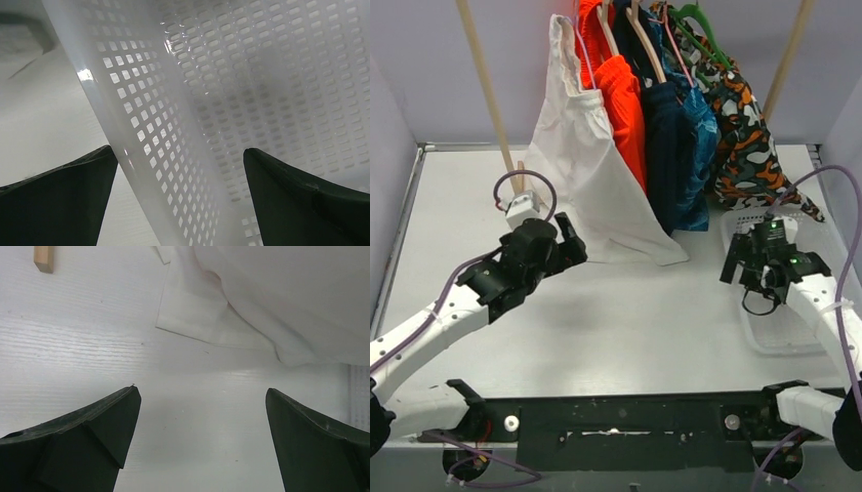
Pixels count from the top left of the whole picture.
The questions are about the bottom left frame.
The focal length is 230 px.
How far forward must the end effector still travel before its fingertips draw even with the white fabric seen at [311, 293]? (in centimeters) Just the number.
9
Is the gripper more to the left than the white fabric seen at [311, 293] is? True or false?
True.
